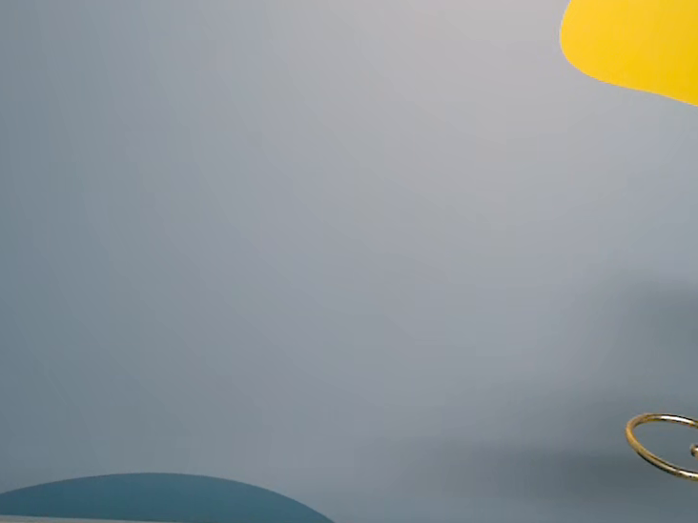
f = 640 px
Give the depth of the spot at pixel (488,194) relative to the camera. Give it in mm.
=> 522 mm.
If I'm looking through this camera, how far away is the spot at pixel (155,68)? Give it in mm.
=> 493 mm.
From the camera, how far is the spot at pixel (357,276)? Give it in mm.
=> 533 mm.
Could you check if the spot at pixel (318,436) is closer to the camera than 300 mm? Yes or no?
=> No.
depth of the spot at pixel (589,344)
Give it in mm.
=> 559 mm.
Report the depth value at the spot at pixel (380,208). Give it in mm.
=> 520 mm.
Tell me how far into the scene the spot at pixel (467,118) sits, measured from the camera. Give it in mm.
=> 507 mm.
I want to know how far the spot at pixel (589,344) is from the spot at pixel (318,436). Give it in mm.
=> 258 mm.
